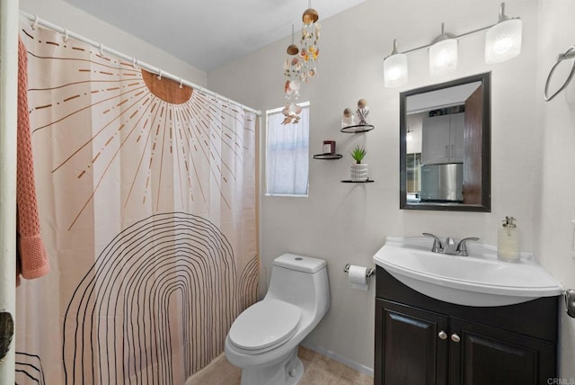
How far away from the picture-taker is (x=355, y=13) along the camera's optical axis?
1585 mm

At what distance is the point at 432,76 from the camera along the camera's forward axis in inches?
50.5

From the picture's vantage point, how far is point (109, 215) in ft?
3.84

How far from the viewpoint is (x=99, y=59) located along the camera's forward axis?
3.68 feet

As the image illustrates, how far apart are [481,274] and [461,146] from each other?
2.19 feet

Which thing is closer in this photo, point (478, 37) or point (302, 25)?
point (478, 37)

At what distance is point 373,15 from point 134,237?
6.46ft

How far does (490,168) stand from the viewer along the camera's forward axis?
1215mm

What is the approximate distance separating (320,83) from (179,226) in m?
1.39

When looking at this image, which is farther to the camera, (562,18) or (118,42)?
(118,42)

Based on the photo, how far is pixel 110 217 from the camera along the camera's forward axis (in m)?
1.17

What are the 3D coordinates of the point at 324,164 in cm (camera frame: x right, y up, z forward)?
(27, 21, 172)

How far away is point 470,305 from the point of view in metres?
0.96

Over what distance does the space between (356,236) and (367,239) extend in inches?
3.1

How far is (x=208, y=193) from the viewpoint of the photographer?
5.44 feet

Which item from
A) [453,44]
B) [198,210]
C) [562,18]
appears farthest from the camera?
[198,210]

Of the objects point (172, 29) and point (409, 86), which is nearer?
point (409, 86)

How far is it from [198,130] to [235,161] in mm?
373

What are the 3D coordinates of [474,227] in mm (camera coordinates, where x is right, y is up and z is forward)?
(989, -183, 1246)

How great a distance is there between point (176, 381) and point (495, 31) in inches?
100

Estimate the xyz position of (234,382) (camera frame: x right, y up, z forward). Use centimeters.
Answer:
(-35, -123, 152)

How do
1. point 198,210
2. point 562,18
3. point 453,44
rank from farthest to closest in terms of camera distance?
point 198,210 → point 453,44 → point 562,18

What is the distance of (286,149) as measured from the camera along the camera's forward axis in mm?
1938
